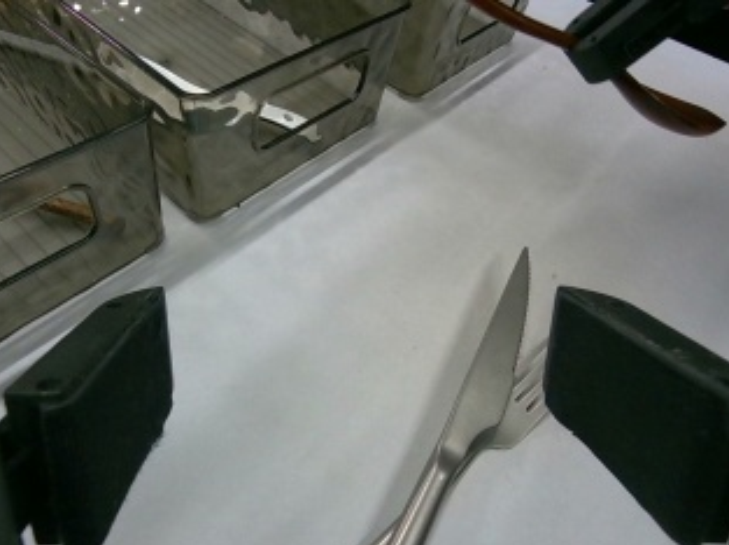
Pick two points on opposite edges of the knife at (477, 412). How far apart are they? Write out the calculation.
Physical size ≈ 1.8 cm
Edge pixels: (457, 403), (497, 421)
Apparent size = √((497 - 457)² + (421 - 403)²) = 44 px
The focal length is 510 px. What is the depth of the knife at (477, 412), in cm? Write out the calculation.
Depth = focal length · physical size / apparent size = 510 · 1.8 / 44 = 20.9 cm
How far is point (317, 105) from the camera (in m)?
0.333
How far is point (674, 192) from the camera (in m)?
0.336
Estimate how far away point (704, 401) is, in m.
0.064
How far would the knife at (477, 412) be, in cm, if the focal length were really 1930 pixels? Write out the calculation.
Depth = focal length · physical size / apparent size = 1930 · 1.8 / 44 = 79.0 cm
